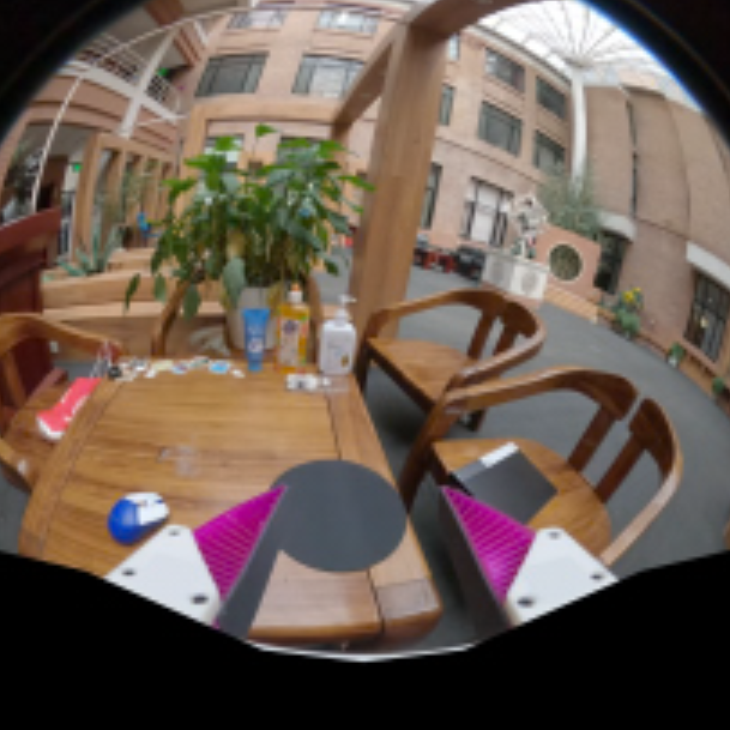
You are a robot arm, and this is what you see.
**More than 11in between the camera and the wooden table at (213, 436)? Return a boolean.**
True

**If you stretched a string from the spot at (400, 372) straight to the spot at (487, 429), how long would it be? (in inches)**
The distance is about 31.4in.

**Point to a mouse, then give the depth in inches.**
(138, 516), 11.9in

